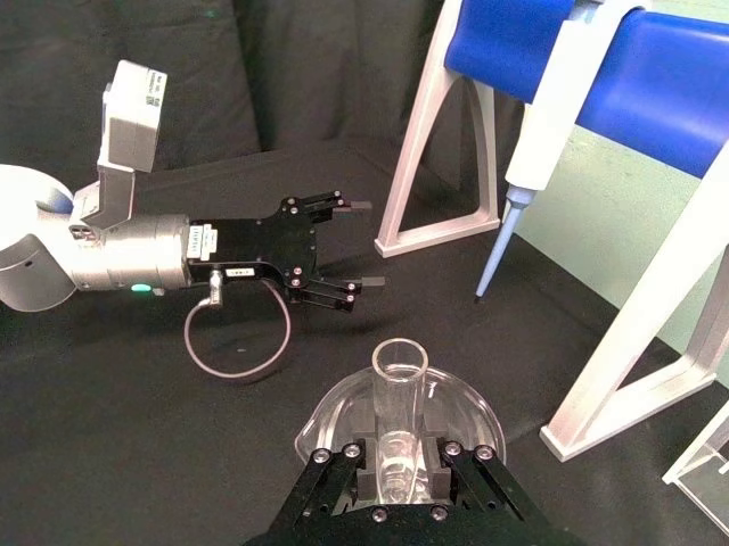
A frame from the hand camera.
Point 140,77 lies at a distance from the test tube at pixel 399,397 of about 20 centimeters.
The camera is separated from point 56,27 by 55 centimeters.
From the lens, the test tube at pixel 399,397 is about 15 centimeters away.
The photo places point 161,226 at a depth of 33 centimeters.
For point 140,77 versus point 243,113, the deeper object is point 243,113.
